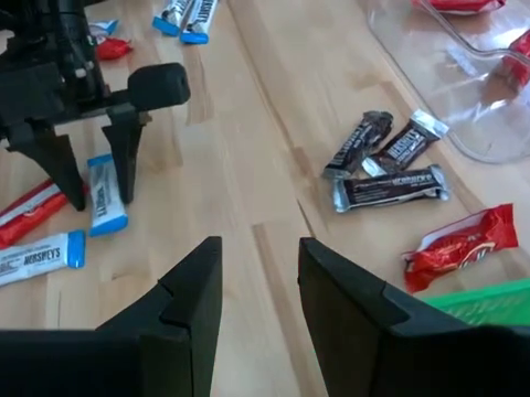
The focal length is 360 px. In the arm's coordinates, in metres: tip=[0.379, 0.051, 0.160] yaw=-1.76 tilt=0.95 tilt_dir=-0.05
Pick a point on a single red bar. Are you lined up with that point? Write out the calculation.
Single red bar: pixel (463, 245)
Spot straight below the gripper: (298, 353)
Offset right in the picture ≈ 0.119 m
Offset up in the picture ≈ 0.061 m
Picture right, in the arm's axes = (cos(yaw), sin(yaw)) = (cos(-1.76), sin(-1.76)) = (-0.188, -0.982)
Picture up, in the arm's axes = (-sin(yaw), cos(yaw)) = (0.982, -0.188)
Move = offset right · picture right + offset up · picture up = 0.119 · (-0.188, -0.982) + 0.061 · (0.982, -0.188) = (0.038, -0.128) m
Target = tip + move = (0.379, 0.051) + (0.038, -0.128) = (0.417, -0.077) m
Distance to move = √(0.038² + (-0.128)²) = 0.134 m
Lined up (within 0.02 m)? 0.134 ≥ 0.02, so no
